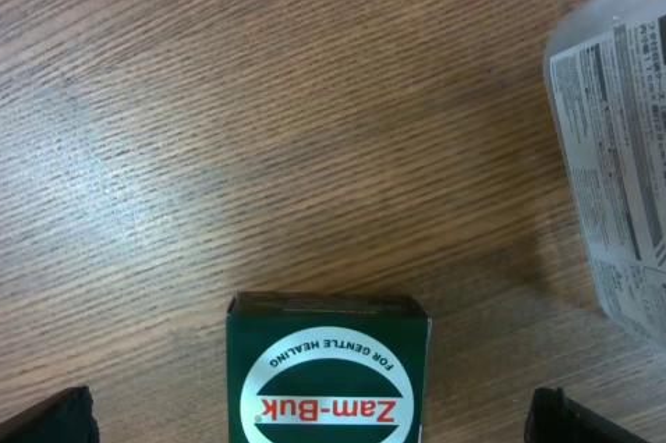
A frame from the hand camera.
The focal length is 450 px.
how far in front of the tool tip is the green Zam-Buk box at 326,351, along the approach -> 4.3 centimeters.
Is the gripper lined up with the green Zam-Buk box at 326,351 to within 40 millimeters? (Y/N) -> Y.
